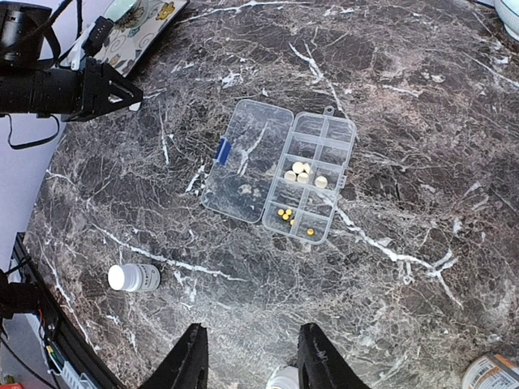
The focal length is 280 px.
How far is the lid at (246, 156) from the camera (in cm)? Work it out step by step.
True size: about 13.8 cm
Edges: (228, 214), (264, 104)
Size in the image = sqrt((264 - 228)^2 + (214 - 104)^2) = 116 px
Depth = focal length * true size / size in the image = 280 * 13.8 / 116 = 33.3 cm
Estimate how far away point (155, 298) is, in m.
0.319
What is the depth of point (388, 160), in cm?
25.2
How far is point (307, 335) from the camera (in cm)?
8.5
